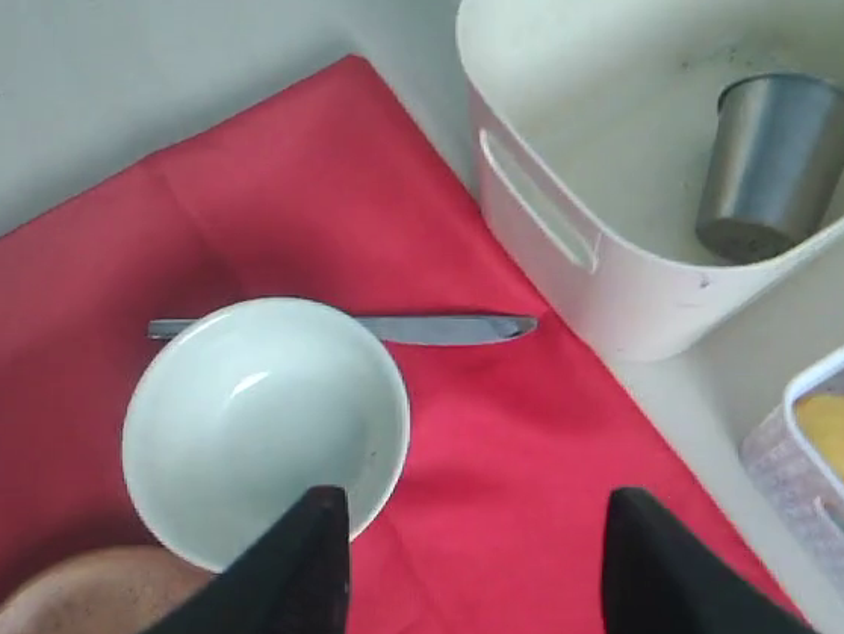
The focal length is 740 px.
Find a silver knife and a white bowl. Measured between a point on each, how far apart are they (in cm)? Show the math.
Silver knife: at (397, 329), depth ≈ 40.3 cm
White bowl: at (276, 400), depth ≈ 38.5 cm
Difference across the image ≈ 7.1 cm
Depth difference = 40.3 − 38.5 = 1.8 cm
Straight-line distance = √(difference across the image² + depth difference²) = √(7.1² + 1.8²) = 7.3 cm
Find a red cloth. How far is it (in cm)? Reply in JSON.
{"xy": [319, 197], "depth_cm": 42.7}
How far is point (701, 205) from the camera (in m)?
0.416
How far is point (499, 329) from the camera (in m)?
0.402
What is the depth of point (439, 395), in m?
0.391
